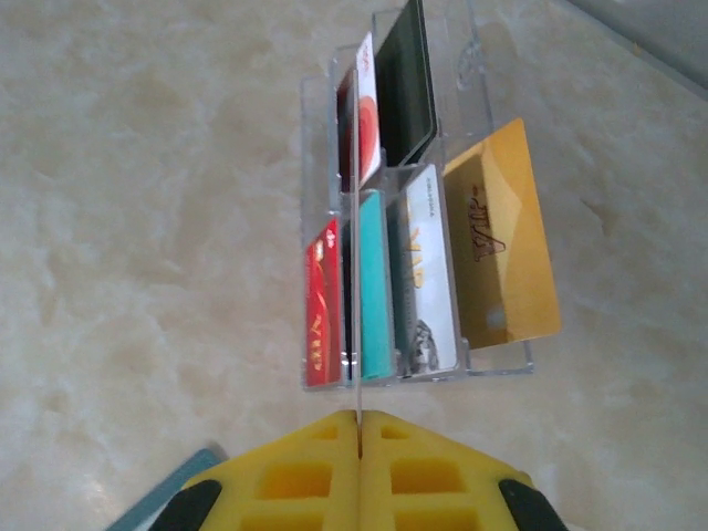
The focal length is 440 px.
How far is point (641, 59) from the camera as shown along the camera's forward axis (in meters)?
0.302

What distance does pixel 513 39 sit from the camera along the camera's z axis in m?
0.317

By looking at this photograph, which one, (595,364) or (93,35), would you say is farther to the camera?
(93,35)

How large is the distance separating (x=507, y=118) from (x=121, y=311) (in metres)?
0.287

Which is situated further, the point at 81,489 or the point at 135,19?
the point at 135,19

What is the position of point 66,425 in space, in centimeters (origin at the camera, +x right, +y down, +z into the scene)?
(-17.3, 9.3, 25.9)

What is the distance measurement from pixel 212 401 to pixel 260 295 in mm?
68

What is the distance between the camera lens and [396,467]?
0.228ft

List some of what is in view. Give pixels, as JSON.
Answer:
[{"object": "clear tray", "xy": [319, 155]}]

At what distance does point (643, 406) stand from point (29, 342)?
37.0cm

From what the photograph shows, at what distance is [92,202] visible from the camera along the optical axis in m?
0.306

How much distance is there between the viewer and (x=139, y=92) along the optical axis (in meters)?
0.333

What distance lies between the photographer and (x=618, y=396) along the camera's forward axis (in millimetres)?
236

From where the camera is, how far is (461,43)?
319 mm

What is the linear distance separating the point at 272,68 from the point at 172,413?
0.253 metres

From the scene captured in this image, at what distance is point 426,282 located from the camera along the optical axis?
180 mm

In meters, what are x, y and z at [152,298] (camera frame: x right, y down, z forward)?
(-0.130, 0.018, 0.279)

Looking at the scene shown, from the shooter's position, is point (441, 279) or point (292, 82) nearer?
point (441, 279)
